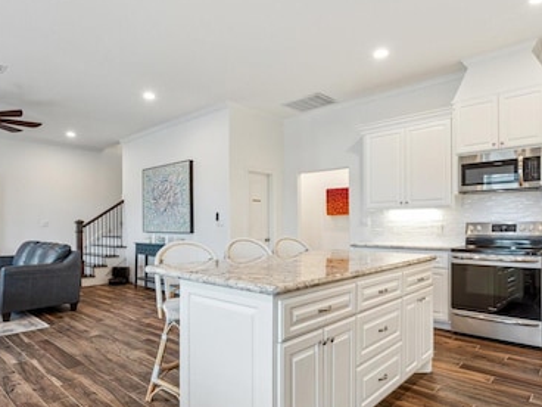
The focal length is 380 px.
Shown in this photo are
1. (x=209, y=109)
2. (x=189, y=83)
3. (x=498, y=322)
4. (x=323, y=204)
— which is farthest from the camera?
(x=323, y=204)

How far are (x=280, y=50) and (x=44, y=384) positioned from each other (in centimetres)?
365

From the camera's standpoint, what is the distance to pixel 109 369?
2.96 metres

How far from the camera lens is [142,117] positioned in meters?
6.07

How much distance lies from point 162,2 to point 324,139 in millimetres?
3434

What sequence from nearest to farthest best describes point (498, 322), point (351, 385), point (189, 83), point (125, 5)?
point (351, 385), point (125, 5), point (498, 322), point (189, 83)

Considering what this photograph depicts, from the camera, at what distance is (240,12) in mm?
3210

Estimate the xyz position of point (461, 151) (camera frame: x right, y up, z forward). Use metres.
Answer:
(1.99, 0.54, 4.28)

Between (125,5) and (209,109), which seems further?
(209,109)

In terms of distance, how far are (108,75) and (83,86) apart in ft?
1.77

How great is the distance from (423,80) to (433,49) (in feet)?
2.99

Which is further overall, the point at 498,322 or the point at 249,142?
the point at 249,142

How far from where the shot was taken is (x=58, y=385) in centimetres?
263

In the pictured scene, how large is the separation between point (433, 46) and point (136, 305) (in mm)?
4816

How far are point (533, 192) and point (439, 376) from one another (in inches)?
92.5

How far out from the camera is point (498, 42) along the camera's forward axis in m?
3.93

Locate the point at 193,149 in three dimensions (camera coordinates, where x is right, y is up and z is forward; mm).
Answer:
(-1278, 854, 6079)

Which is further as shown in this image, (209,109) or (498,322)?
(209,109)

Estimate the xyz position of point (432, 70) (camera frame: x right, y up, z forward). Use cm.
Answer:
(180, 150, 460)

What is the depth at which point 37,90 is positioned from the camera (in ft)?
15.5

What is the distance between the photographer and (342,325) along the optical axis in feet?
6.37

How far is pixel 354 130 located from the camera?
5628 mm

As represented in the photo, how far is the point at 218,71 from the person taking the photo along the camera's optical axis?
4412 mm
